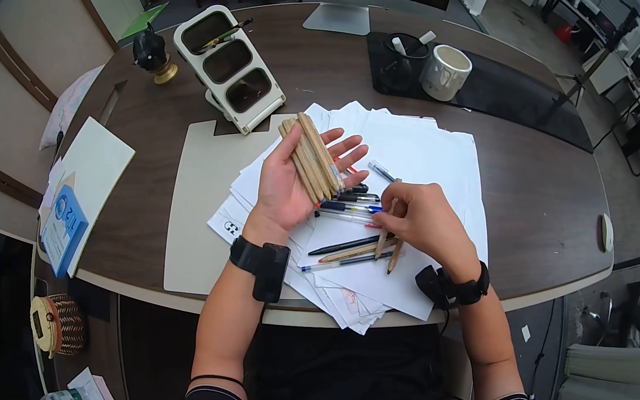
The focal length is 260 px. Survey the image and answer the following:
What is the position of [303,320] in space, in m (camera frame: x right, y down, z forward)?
(-0.025, 0.175, 0.344)

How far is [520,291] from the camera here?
35.5 cm

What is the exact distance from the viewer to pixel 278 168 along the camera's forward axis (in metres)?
0.30

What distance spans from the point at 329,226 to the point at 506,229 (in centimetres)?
32.6

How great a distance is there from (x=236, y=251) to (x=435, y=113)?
434 mm

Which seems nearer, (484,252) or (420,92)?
(484,252)

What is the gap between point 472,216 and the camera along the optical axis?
37.6 centimetres

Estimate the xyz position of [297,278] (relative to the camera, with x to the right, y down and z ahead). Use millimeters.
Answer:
(-32, 111, 351)

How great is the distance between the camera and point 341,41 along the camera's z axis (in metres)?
0.54

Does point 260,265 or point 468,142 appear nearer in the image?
point 260,265

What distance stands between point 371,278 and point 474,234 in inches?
7.63

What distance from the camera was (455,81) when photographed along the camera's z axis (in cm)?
40.9

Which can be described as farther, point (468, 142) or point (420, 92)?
point (420, 92)

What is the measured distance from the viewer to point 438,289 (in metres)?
0.29

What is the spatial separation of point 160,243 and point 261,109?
0.951 ft

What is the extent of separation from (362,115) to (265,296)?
1.091ft

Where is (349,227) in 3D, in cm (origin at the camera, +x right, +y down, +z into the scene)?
(4.4, 4.1, 37.3)

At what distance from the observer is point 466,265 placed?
25.3 cm

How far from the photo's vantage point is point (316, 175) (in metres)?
0.32

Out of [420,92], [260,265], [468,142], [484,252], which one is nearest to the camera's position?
[260,265]

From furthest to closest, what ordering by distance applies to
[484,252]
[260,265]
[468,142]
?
[468,142], [484,252], [260,265]

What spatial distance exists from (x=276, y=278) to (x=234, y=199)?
0.17 metres

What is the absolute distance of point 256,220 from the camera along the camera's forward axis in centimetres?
30.5
